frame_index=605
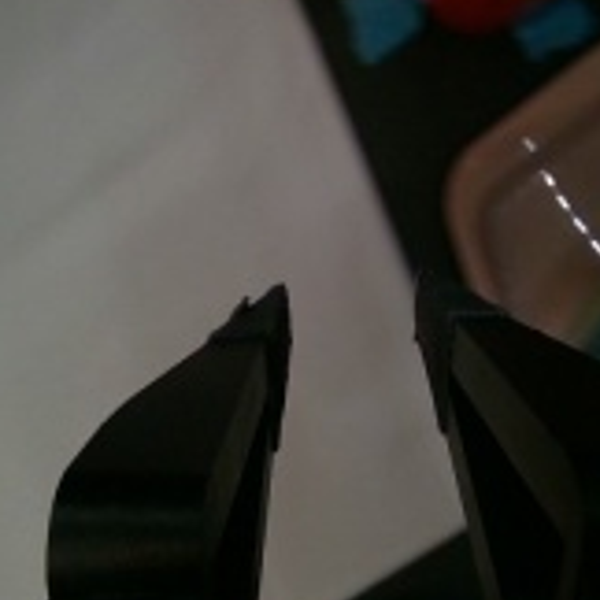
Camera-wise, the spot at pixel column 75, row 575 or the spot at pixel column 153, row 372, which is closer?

the spot at pixel column 75, row 575

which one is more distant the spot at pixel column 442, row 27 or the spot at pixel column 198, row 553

the spot at pixel column 442, row 27

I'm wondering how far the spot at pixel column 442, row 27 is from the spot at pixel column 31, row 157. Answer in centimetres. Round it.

19 cm

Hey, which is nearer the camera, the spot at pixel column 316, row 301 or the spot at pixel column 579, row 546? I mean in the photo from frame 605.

the spot at pixel column 579, row 546

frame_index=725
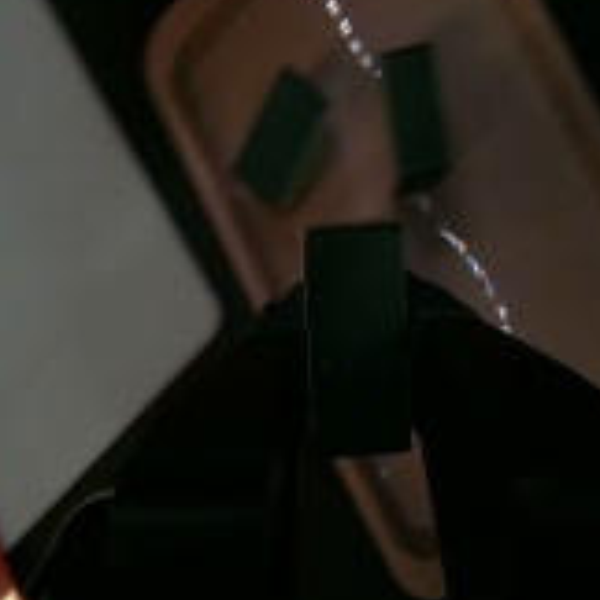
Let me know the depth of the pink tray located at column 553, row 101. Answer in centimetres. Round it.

25 cm

